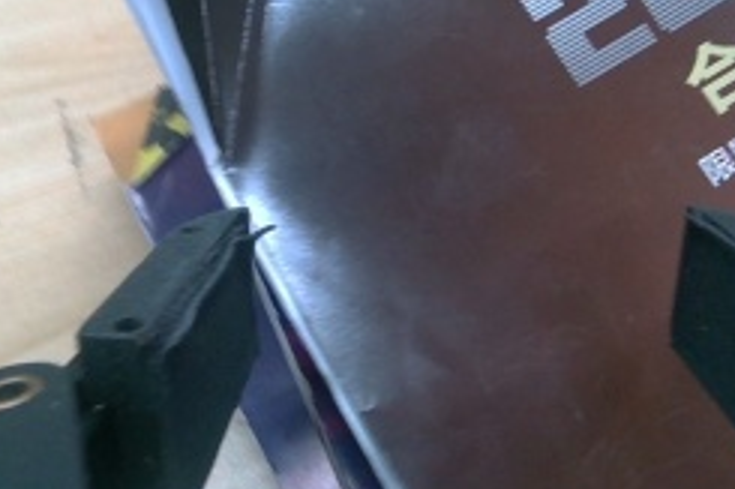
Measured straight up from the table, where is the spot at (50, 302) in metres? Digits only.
0.000

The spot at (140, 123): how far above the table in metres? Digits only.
0.024

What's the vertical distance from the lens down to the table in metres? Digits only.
0.149

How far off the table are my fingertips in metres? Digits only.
0.053

